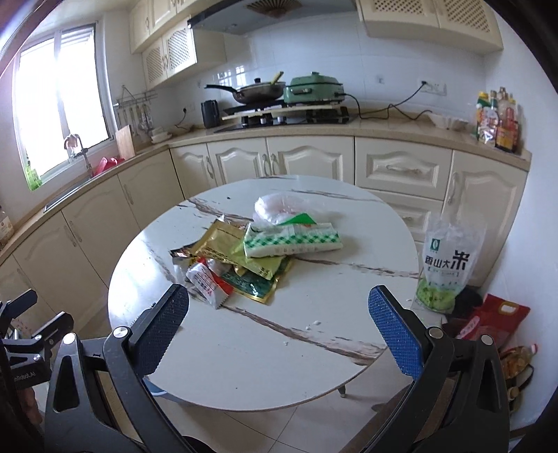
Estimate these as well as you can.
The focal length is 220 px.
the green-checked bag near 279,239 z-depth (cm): 30.5
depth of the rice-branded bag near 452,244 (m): 0.668
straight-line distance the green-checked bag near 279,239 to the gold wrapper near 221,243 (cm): 9.1
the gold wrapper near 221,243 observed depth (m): 0.325
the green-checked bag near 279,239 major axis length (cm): 14.3
